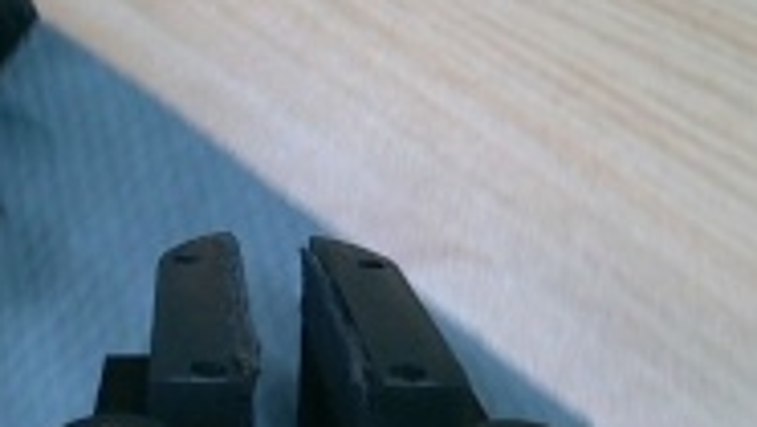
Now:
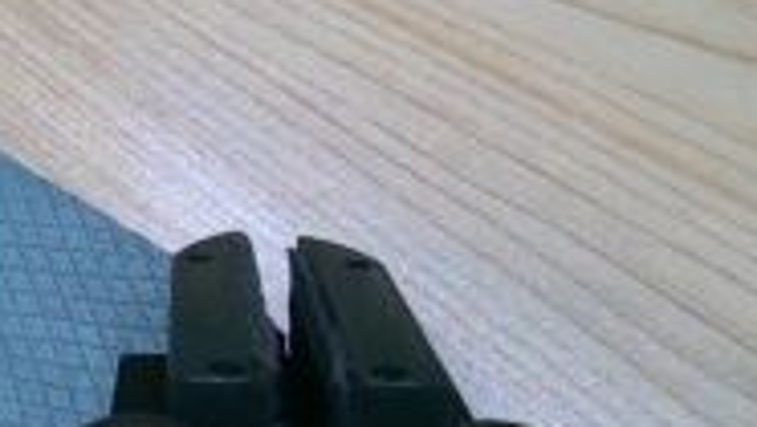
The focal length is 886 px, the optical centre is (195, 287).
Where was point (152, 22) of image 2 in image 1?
[439, 6]
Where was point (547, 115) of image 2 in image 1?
out of view
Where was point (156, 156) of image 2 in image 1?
[456, 119]
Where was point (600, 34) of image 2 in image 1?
out of view
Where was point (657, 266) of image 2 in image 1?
out of view
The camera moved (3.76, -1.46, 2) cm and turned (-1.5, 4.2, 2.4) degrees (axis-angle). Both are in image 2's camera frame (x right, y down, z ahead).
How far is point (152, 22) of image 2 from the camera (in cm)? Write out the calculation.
Same point in image 1: (439, 6)
Lens distortion: small
Without the rotation = (439, 6) rotated by (1.5, -4.2, -2.4) degrees = (360, -23)
Disparity in x = 360 - 152 = 208 px
Pixels from centre = 360 - 195 = 165 px
Depth = (focal length * move right - pixels from centre * move ahead) / disparity = (886 * 3.76 - 165 * 2) / 208 = (3331.36 - 330) / 208 = 3001.36 / 208 = 14.4 cm
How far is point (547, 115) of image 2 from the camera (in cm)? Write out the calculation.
Same point in image 1: out of view, so can't triangulate
Estimated depth ≈ 13.0 cm
